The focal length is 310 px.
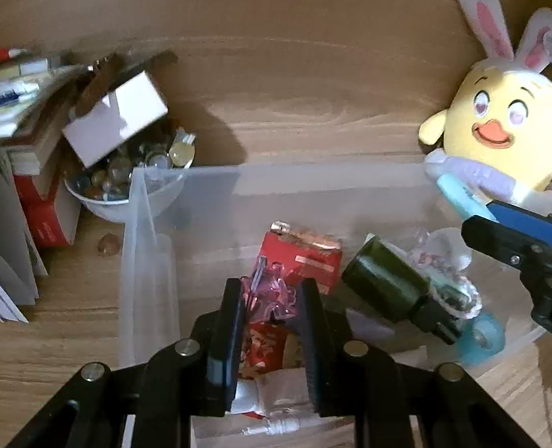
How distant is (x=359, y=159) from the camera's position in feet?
1.207

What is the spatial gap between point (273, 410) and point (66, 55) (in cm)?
29.7

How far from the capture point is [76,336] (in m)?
0.170

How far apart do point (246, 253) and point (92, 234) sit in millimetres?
131

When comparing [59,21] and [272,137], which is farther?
[272,137]

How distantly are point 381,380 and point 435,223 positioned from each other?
0.845 ft

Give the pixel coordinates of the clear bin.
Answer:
(140, 267)

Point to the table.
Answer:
[18, 369]

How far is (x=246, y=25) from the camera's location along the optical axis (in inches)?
8.87

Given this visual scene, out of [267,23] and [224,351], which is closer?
[224,351]

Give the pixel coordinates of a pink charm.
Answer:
[267, 300]

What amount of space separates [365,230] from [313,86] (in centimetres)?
14.8

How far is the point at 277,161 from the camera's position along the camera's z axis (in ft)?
1.103

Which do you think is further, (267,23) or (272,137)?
(272,137)

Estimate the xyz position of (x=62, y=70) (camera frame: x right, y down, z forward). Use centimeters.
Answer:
(-13.9, -9.8, 15.1)

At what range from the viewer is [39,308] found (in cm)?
17.5

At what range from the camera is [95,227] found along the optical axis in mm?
235

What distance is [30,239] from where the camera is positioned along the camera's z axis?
17.3cm

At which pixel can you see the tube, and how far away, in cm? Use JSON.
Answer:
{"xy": [456, 195], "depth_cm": 16.1}

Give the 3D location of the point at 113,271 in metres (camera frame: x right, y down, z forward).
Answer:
(-0.122, 0.037, 0.211)

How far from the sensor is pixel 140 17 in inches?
7.60
